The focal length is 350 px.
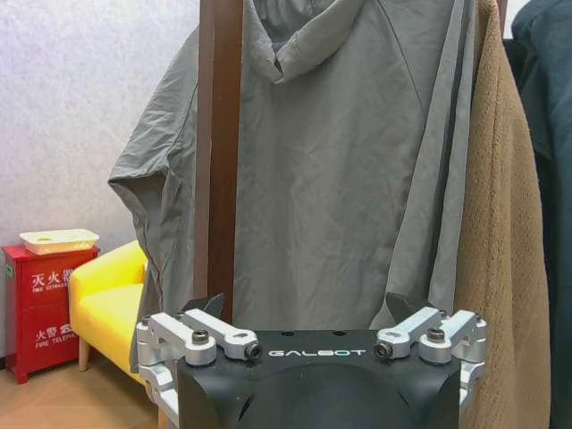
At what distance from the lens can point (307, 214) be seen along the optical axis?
36.8 cm

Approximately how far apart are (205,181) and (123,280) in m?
1.383

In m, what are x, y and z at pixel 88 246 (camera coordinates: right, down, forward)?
(-0.882, 0.118, 1.544)

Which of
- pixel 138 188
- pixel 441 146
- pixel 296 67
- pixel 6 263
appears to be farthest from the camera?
pixel 6 263

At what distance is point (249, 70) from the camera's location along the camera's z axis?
41.2 cm

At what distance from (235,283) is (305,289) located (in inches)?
4.41

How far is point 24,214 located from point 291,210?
174.4 centimetres

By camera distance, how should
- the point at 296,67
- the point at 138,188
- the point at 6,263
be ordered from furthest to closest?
1. the point at 6,263
2. the point at 138,188
3. the point at 296,67

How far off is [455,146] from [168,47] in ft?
7.328

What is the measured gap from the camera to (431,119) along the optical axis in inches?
11.79

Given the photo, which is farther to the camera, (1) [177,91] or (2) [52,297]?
(2) [52,297]

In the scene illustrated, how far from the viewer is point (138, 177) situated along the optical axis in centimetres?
48.9

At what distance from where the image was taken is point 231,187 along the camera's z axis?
15.87 inches

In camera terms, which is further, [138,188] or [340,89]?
[138,188]

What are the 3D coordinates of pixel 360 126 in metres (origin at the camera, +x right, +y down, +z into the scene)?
(0.071, -0.090, 0.342)

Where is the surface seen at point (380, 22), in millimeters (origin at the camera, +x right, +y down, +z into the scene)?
(87, -186, 330)

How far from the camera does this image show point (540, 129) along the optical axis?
1.677ft

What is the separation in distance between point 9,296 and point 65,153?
731mm

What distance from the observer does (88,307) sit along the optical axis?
140.7 cm

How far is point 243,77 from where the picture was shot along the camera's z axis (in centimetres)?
40.5

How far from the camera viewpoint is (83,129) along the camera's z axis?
179.8cm

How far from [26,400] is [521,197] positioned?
1701 mm

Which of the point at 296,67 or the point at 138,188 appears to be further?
the point at 138,188
